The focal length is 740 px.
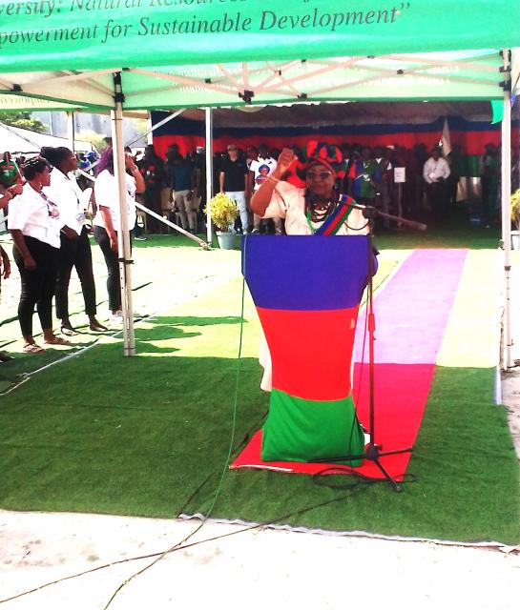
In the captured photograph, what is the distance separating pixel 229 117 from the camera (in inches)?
693

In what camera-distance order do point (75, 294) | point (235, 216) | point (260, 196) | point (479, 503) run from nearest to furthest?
point (479, 503) → point (260, 196) → point (75, 294) → point (235, 216)

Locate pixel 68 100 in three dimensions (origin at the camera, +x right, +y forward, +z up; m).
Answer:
(-1.62, 6.25, 1.73)

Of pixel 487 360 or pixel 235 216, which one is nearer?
pixel 487 360

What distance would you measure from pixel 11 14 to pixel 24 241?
9.72ft

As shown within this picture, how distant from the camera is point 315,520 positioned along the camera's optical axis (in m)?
3.51

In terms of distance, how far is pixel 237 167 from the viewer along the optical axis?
15.1 metres

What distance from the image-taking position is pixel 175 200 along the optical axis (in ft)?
56.7

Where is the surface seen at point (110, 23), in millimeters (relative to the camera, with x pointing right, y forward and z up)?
(-759, 3746, 1429)

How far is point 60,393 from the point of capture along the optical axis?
579cm

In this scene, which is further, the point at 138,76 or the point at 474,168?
the point at 474,168

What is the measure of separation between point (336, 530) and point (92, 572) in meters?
1.11

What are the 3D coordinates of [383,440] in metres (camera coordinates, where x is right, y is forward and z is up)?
(0.75, 4.49, -0.83)

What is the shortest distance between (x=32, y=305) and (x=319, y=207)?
12.1 ft

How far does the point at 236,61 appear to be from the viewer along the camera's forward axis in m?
3.59

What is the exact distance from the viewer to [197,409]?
528 cm

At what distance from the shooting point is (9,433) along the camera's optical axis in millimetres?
4910

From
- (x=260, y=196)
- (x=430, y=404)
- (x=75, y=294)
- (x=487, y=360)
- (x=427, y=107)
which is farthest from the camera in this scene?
(x=427, y=107)

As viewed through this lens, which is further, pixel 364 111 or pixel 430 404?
pixel 364 111

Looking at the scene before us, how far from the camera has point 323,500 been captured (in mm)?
3703

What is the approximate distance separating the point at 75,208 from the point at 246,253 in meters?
3.78

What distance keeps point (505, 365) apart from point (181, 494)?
10.8 feet

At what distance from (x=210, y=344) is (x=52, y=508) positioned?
3.56 m
